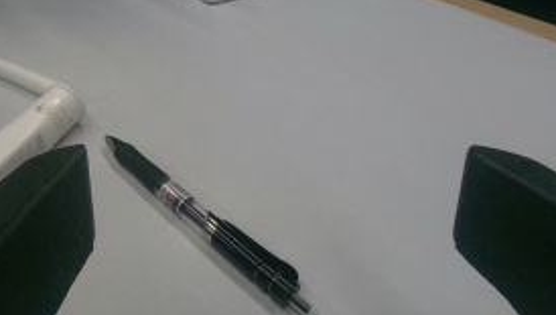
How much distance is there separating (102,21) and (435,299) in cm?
33.8

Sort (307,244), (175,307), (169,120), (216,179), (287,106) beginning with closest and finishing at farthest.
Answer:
1. (175,307)
2. (307,244)
3. (216,179)
4. (169,120)
5. (287,106)

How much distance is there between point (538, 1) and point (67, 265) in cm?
204.1

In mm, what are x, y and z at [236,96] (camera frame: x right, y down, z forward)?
(-29, -42, 300)

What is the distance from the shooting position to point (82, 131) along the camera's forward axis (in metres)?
0.26

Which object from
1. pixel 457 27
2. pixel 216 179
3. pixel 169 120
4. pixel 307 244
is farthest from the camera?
pixel 457 27

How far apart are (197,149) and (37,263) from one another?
189mm

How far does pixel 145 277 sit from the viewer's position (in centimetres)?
18.6

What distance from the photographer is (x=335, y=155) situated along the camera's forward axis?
10.35 inches

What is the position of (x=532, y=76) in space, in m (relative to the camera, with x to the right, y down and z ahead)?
(0.197, -0.064, 0.364)

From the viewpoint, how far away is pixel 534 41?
414 millimetres

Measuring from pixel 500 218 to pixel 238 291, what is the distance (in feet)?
0.40

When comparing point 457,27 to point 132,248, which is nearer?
point 132,248

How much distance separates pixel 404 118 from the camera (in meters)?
0.30

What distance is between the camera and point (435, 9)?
0.46 m

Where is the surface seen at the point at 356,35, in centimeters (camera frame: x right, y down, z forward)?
(6.8, -10.8, 39.5)

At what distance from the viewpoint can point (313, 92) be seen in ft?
1.03

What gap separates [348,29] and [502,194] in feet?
1.11

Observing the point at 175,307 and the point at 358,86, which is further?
the point at 358,86

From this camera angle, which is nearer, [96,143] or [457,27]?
[96,143]

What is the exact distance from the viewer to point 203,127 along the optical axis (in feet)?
0.89

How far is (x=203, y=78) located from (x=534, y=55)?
28.1 cm

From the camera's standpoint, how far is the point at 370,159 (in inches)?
10.35
